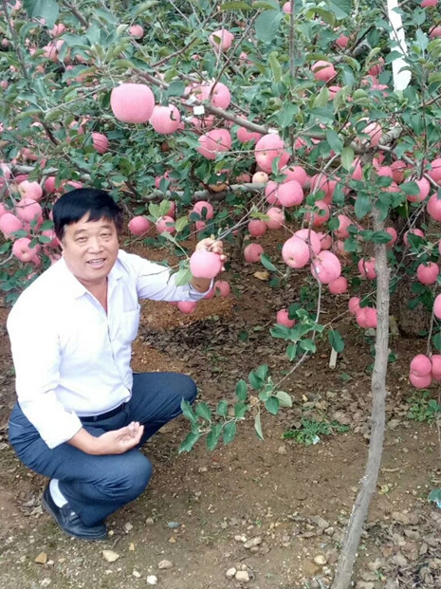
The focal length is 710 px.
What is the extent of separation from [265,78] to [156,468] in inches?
59.4

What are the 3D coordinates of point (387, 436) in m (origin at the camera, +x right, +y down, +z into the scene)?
(0.64, 0.54, 2.72)

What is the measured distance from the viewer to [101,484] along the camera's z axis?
7.41 ft

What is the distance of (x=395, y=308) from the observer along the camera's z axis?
10.9 feet

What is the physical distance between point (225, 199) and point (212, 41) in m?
0.93

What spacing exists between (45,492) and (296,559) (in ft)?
2.83

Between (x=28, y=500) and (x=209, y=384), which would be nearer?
(x=28, y=500)

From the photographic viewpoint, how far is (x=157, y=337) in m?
3.50

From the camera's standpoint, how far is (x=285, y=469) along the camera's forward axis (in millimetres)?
2606

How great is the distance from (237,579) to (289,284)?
1837 millimetres

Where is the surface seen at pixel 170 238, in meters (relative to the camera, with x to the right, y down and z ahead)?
(-0.13, -0.14, 1.81)

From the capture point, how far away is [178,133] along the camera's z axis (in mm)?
2047

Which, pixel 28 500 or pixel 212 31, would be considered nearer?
pixel 212 31

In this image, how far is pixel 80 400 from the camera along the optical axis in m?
2.33

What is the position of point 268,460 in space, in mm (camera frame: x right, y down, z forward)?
(182, 606, 2659)

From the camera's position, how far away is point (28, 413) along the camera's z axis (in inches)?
83.1

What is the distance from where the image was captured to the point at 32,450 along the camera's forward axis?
233 cm

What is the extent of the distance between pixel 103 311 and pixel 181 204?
2.14 ft

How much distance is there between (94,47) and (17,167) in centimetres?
104

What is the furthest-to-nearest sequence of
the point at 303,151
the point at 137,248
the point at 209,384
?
the point at 137,248, the point at 209,384, the point at 303,151

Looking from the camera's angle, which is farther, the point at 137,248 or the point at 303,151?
the point at 137,248

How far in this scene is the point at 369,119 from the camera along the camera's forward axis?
170 cm

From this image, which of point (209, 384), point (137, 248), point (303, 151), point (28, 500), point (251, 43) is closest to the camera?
point (303, 151)
